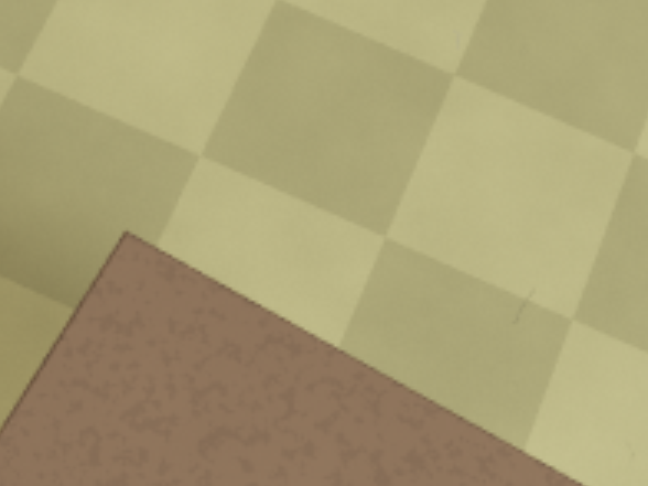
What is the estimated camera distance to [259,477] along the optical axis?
8.78 inches

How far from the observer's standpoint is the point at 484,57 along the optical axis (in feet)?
1.18

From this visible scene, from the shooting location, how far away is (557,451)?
325 millimetres

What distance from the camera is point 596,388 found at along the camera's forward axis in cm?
33.2

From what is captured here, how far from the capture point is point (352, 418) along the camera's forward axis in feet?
0.75

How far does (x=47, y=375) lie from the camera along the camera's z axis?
0.22 meters
